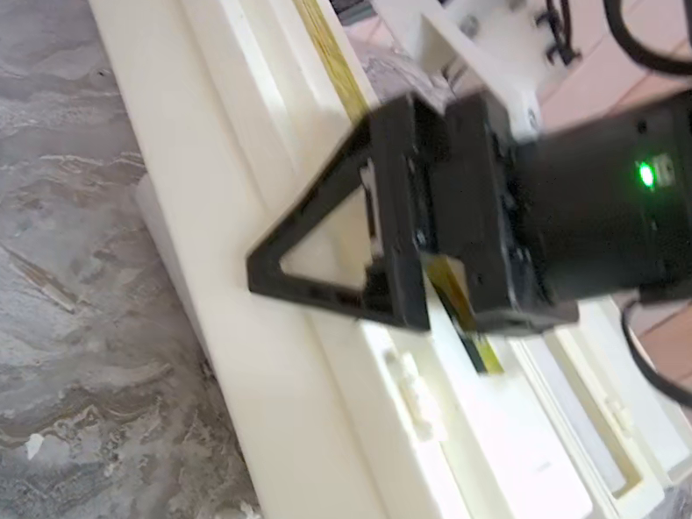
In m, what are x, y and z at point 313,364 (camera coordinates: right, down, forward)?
(-0.012, 0.036, 0.205)

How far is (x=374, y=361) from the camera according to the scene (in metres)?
0.188

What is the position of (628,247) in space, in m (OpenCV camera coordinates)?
(0.081, -0.002, 0.171)

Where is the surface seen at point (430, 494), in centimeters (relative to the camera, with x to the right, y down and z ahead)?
(2.6, 6.8, 17.6)

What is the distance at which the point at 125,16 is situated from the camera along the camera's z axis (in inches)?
10.83

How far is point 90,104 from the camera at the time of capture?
0.431 m

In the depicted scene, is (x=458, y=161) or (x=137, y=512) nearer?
(x=458, y=161)

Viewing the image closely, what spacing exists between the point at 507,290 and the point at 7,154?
33.2 cm

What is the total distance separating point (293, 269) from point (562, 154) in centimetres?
9.6

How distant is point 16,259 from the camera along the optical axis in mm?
331

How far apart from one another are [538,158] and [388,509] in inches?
4.51

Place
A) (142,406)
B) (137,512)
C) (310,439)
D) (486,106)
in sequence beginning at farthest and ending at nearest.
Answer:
(142,406) → (137,512) → (310,439) → (486,106)

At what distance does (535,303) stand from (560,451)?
0.074 metres

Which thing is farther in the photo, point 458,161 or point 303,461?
point 303,461

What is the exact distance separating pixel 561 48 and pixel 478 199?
75 millimetres

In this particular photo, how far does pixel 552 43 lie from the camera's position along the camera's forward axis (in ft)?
0.705

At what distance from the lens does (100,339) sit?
330 mm

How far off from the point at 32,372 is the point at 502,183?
0.254m

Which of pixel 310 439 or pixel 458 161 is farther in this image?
pixel 310 439

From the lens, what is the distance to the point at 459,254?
0.572 ft

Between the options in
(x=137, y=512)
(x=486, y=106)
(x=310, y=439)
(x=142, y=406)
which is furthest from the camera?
(x=142, y=406)

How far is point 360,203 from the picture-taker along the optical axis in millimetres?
202

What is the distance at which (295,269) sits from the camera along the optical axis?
0.213 meters
